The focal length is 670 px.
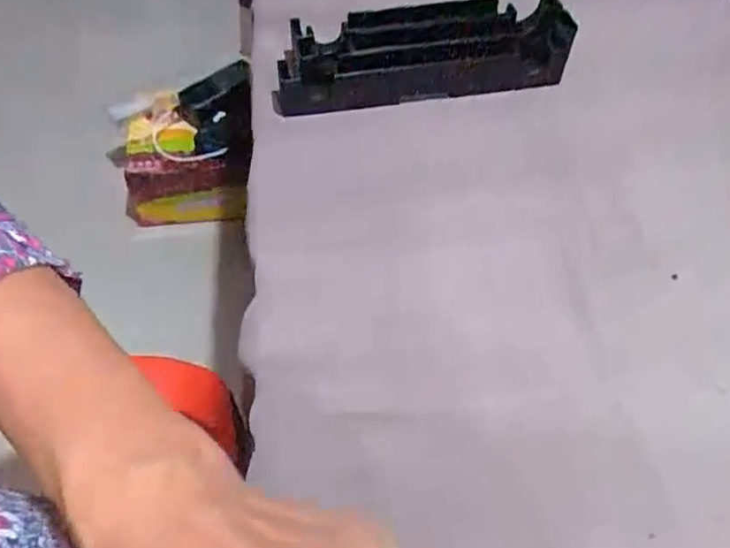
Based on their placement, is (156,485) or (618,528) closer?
(156,485)

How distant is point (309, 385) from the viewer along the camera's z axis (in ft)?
1.071

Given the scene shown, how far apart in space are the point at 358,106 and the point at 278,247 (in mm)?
135

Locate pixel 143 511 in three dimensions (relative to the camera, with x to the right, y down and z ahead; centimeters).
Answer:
(-7.0, 7.5, 21.1)

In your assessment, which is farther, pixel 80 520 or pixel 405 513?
pixel 405 513

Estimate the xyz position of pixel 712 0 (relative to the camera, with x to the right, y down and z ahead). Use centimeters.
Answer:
(28.8, -22.7, 56.0)

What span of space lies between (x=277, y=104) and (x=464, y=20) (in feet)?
0.475

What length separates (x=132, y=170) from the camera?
3.374ft

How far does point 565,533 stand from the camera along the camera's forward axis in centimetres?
27.8

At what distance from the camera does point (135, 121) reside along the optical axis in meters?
1.077

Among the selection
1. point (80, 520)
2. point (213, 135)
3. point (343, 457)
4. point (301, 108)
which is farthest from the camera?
point (213, 135)

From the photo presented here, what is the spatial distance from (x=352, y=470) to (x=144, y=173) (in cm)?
84.1

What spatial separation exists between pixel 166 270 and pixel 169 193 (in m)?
0.147

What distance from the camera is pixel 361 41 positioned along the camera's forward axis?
467 millimetres

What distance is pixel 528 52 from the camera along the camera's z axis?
47.7cm

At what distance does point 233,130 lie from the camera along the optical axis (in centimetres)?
99.3

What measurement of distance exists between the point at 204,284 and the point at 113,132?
11.59 inches

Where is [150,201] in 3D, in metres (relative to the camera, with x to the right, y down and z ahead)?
(-0.345, -0.117, 1.060)

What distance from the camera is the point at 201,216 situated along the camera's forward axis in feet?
3.519

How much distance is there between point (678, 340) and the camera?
33.4cm

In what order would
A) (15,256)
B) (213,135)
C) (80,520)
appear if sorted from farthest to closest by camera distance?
(213,135) → (15,256) → (80,520)
